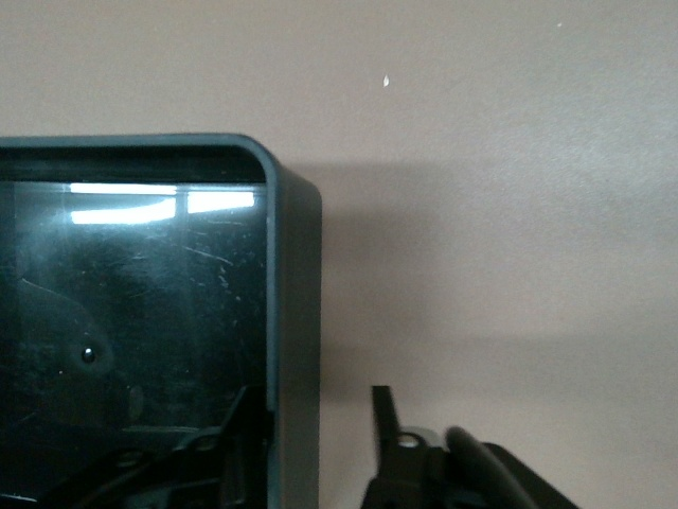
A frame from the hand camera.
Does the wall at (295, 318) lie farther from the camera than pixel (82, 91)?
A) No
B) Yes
A)
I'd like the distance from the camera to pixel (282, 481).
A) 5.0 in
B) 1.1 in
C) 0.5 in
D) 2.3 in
A)
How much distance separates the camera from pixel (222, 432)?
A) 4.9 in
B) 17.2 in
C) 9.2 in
A)
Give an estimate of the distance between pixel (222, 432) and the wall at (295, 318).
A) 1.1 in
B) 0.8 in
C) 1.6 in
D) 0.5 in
C)
